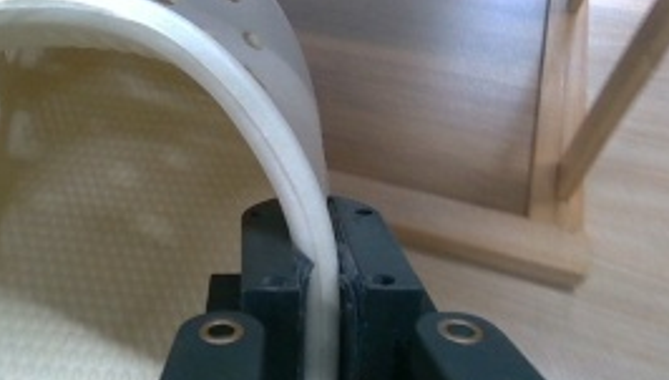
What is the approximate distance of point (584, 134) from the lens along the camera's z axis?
213mm

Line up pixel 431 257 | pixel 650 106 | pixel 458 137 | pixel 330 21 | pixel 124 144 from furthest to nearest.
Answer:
1. pixel 330 21
2. pixel 650 106
3. pixel 458 137
4. pixel 431 257
5. pixel 124 144

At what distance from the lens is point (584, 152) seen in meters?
0.212

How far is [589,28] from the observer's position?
31.6 centimetres

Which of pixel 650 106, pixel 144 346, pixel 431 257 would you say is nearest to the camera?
pixel 144 346

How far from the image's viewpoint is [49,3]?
0.264 ft

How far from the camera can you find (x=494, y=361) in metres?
0.066

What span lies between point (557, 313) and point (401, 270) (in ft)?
0.489

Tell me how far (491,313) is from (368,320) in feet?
0.467

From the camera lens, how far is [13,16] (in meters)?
0.082

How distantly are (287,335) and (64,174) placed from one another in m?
0.116

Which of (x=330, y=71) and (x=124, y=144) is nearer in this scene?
(x=124, y=144)

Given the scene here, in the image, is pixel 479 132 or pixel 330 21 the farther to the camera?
pixel 330 21

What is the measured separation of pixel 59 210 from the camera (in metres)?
0.155

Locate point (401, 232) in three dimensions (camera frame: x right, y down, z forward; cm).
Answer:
(2.5, 1.7, 22.1)

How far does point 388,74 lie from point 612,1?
146mm

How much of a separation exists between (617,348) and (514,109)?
0.116 meters

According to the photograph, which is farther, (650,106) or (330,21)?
(330,21)

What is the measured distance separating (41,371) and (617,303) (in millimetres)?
198

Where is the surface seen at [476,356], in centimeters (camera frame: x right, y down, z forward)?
(1.7, 2.0, 6.7)

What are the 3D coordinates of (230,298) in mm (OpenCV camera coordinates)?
(-17, 17, 85)

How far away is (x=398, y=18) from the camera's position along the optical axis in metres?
0.313

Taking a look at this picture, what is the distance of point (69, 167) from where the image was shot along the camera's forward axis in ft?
0.527
